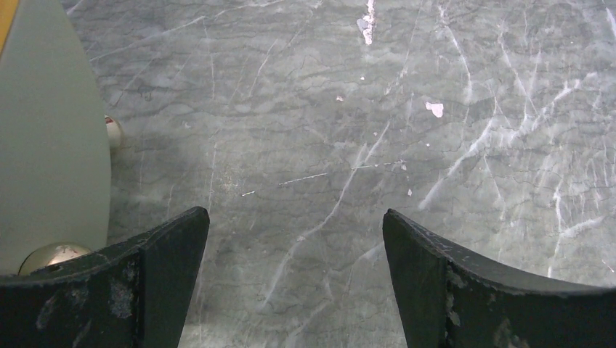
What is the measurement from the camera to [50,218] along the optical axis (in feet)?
0.349

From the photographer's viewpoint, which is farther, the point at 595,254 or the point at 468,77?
the point at 468,77

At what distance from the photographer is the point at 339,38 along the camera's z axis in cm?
22.2

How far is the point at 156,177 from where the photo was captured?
184 millimetres

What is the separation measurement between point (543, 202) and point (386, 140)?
101mm

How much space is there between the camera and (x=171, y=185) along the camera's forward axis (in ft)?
0.599

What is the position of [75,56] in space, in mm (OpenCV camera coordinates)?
(-92, -47, 123)

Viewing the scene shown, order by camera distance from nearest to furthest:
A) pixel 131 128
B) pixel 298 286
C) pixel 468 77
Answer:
1. pixel 298 286
2. pixel 131 128
3. pixel 468 77

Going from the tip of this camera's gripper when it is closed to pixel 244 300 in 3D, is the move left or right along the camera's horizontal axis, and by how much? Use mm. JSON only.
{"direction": "left", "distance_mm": 27}

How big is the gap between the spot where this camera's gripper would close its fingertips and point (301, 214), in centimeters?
3.1

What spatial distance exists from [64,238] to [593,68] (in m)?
0.327

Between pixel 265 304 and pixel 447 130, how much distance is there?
0.498 ft

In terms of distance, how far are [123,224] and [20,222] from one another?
8.3cm

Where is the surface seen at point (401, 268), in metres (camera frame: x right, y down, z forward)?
(0.036, 0.035, 0.119)

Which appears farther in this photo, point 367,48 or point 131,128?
point 367,48

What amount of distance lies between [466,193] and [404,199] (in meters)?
0.038

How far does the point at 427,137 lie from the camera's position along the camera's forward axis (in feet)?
0.650

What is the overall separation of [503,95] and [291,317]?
0.646ft

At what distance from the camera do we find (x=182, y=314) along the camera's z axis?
0.119 m

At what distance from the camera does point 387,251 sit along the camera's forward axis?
5.44 inches

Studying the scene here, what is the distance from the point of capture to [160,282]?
0.329ft

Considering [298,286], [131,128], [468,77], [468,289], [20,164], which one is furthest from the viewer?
[468,77]

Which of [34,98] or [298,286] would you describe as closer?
[34,98]

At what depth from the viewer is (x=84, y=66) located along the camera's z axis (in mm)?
129

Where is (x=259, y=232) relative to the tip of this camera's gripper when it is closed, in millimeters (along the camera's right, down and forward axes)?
(-20, 14, 26)

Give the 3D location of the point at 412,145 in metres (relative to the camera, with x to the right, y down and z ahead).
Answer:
(0.066, -0.019, 0.196)

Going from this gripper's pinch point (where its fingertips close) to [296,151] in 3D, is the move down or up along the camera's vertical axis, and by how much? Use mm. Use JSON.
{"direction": "up", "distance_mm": 32}
